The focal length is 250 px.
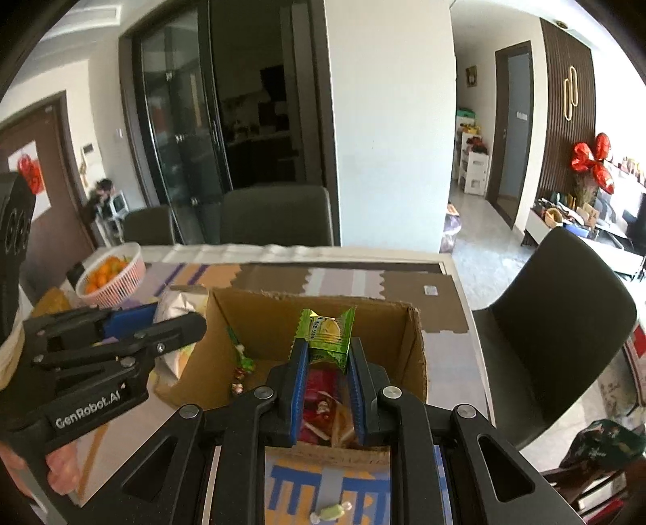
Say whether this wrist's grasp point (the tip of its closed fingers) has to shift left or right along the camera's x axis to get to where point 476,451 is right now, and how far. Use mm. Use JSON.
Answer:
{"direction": "right", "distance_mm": 39}

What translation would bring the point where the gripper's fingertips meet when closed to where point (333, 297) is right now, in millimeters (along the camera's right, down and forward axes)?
(6, -17, 122)

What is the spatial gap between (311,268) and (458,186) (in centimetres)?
347.1

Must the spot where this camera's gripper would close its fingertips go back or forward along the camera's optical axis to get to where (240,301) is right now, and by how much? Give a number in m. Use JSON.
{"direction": "forward", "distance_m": 0.144}

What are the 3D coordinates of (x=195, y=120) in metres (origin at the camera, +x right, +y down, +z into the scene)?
(-0.853, -1.026, 1.209)

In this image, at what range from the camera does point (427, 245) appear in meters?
1.367

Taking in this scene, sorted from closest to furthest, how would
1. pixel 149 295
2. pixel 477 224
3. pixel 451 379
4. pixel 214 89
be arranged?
1. pixel 451 379
2. pixel 149 295
3. pixel 214 89
4. pixel 477 224

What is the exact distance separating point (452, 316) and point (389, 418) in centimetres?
39.3

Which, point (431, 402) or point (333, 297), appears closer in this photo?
point (333, 297)

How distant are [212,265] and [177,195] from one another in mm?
1480

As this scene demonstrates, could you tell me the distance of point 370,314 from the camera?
0.248 meters

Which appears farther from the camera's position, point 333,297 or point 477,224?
point 477,224

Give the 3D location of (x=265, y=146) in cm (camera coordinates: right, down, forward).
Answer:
(-83.5, -178.1, 297.0)

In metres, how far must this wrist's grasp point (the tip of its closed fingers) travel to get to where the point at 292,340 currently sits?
0.182

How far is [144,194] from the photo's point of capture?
1.508 m

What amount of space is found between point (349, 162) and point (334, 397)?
1135 millimetres

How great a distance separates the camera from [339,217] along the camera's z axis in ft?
4.449

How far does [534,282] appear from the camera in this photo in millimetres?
486

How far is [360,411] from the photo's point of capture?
0.073m

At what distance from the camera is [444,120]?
913 millimetres

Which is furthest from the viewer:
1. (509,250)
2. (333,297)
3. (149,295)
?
(509,250)

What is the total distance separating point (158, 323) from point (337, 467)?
25.6 centimetres

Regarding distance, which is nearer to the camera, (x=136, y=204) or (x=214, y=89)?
(x=214, y=89)

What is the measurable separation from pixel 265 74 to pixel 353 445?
3.741 m

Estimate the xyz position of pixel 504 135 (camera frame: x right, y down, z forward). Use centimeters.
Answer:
(222.6, -178.4, 213.8)

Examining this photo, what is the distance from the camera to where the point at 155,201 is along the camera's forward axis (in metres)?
1.604

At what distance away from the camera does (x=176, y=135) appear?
1296 mm
